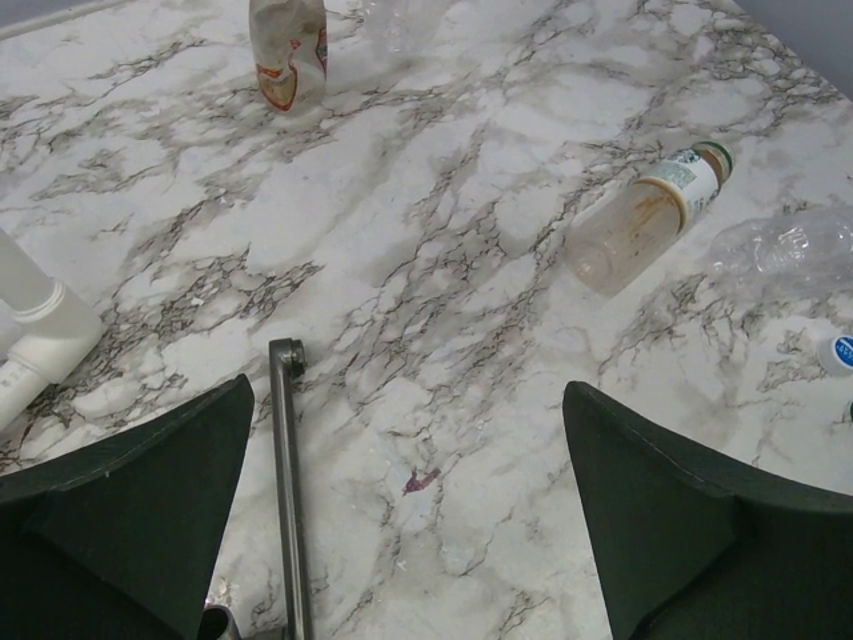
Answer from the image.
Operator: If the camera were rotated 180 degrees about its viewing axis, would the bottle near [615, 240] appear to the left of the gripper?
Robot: yes
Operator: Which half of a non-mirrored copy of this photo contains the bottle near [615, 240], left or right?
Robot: right
